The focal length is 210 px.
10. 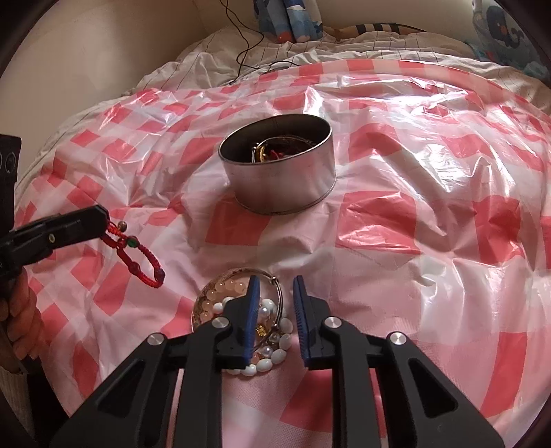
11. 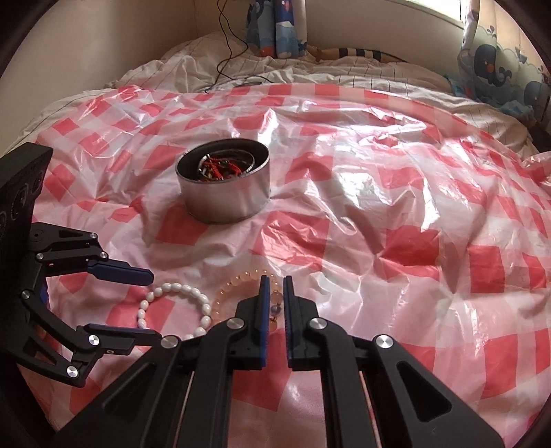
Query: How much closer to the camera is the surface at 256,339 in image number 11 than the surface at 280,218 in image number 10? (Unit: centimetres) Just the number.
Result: 8.7
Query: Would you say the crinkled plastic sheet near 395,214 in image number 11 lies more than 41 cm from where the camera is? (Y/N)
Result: N
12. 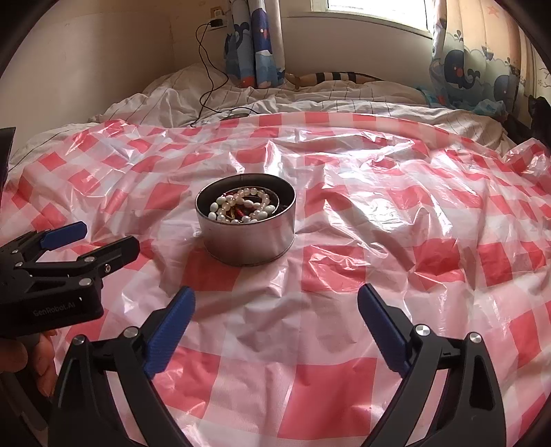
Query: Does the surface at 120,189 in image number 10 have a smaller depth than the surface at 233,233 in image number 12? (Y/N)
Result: N
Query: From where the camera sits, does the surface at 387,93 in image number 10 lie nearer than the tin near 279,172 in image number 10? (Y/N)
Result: N
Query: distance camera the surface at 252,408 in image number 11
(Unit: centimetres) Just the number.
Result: 8.9
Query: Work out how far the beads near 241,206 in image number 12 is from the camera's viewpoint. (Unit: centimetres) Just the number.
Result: 20.6
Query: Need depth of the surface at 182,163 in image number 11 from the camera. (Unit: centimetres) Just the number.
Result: 20.4
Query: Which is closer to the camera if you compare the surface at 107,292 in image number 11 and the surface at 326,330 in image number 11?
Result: surface at 326,330 in image number 11
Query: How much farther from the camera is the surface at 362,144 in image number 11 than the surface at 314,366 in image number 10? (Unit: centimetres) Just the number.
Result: 21.5
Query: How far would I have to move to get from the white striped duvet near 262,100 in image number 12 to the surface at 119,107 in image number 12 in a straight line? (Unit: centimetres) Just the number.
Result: 48.6
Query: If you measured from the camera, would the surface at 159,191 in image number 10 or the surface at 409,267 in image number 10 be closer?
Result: surface at 409,267 in image number 10
